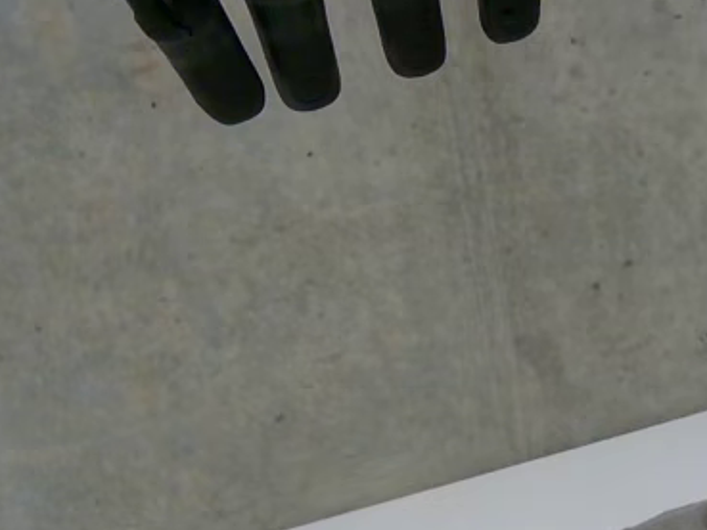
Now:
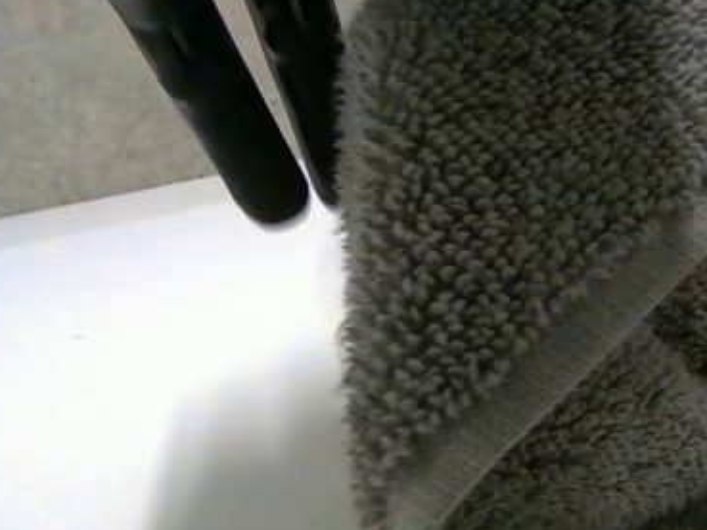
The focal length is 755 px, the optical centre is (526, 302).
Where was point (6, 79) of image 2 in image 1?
[113, 458]
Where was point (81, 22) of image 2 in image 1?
[184, 402]
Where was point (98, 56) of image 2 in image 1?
[197, 430]
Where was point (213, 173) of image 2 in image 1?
[294, 525]
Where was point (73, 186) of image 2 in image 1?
out of view
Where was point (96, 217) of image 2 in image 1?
out of view
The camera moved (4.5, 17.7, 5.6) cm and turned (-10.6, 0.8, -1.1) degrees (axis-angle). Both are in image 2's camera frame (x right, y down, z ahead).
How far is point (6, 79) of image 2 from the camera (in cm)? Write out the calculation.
In image 1: (113, 458)
Lens distortion: too large to triangulate
Depth by eye ~ 56.6 cm
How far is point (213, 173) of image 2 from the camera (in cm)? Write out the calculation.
In image 1: (294, 525)
Lens distortion: small
Corrected for the turn = (294, 525) rotated by (10.6, -0.8, 1.1) degrees = (288, 376)
Shift in y = 376 - 173 = 203 px
Pixels from centre = 376 - 302 = 74 px
Depth = (focal length * move down - pixels from centre * move ahead) / shift = (755 * 17.7 - 74 * 5.6) / 203 = (13363.5 - 414.4) / 203 = 12949.1 / 203 = 63.8 cm
